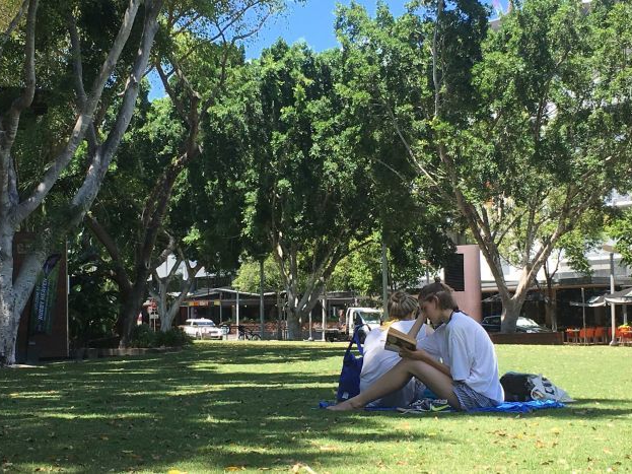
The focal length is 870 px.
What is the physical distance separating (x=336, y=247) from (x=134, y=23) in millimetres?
20144

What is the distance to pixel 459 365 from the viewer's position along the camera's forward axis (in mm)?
7987

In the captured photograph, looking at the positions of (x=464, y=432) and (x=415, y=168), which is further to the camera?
(x=415, y=168)

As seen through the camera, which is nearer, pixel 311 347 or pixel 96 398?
pixel 96 398

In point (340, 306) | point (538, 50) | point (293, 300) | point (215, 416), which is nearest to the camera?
point (215, 416)

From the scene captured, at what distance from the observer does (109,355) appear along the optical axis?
25704 mm

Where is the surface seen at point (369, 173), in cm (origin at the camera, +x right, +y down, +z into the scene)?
(206, -245, 3342)

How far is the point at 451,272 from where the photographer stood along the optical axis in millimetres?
33478

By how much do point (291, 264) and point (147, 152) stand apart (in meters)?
8.20

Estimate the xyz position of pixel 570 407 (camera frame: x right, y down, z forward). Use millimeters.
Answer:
(2591, 1734, 8887)

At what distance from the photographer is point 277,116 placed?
3583 cm

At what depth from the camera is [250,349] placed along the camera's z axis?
92.6 feet

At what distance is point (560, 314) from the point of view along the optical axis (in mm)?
52832

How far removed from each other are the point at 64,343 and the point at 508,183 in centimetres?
1527

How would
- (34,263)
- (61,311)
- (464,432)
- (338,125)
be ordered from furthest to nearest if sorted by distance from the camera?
(338,125) > (61,311) > (34,263) > (464,432)

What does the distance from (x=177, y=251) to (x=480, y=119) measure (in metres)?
19.1

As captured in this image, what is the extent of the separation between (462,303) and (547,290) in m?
5.83

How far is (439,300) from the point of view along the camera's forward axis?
8.06m

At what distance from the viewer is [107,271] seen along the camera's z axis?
91.0 feet

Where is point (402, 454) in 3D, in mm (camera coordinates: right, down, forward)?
(574, 1444, 5801)

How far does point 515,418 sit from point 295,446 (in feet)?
7.88

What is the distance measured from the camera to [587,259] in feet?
159

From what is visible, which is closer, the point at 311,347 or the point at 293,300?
the point at 311,347
